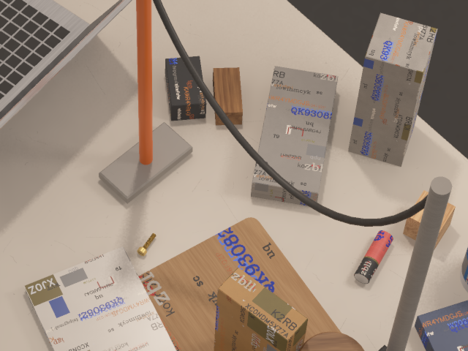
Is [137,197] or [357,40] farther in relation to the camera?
[357,40]

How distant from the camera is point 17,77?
2157 mm

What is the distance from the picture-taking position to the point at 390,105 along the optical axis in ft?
6.618

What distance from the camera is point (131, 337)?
1.963 m

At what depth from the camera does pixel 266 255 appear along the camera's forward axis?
2041mm

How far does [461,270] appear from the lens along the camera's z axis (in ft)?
6.673

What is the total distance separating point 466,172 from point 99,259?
0.489 meters

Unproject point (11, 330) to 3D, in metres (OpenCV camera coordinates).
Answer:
(-0.268, 0.186, 1.977)

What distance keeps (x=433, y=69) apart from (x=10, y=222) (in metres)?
1.333

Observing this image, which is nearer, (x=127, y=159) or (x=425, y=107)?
(x=127, y=159)

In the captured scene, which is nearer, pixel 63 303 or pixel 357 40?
pixel 63 303

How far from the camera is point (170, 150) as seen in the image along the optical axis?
210.0cm

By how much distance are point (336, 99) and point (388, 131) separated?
0.436 feet

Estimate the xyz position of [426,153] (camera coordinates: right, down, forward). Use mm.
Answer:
(251, -29, 2134)

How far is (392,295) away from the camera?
202.2 cm

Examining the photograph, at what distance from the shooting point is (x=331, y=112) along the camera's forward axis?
83.43 inches

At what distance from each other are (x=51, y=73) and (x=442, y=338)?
56.4 cm
